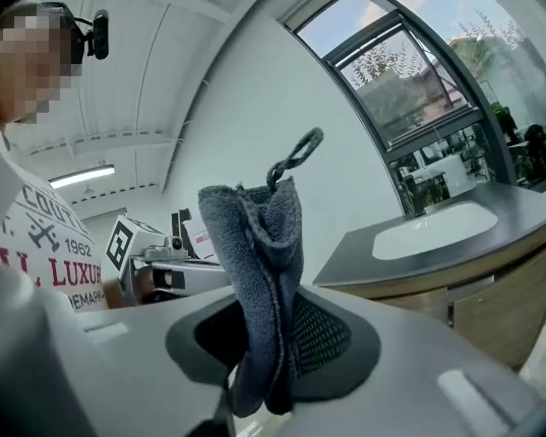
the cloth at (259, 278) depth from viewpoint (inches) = 3.1
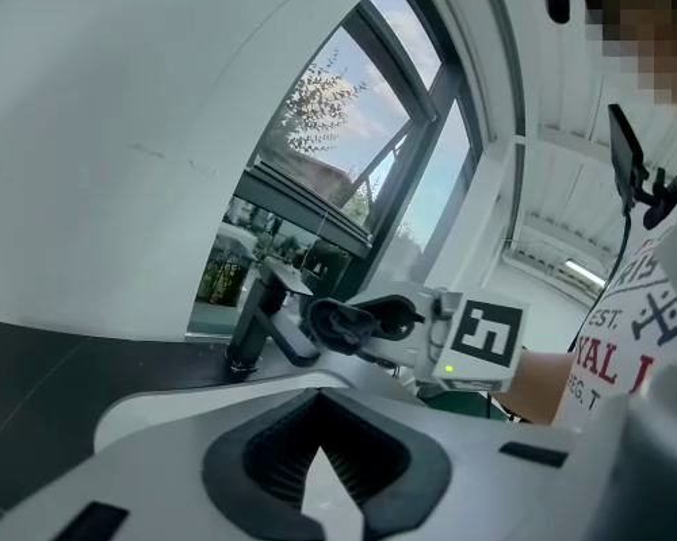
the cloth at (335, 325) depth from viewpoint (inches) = 7.8
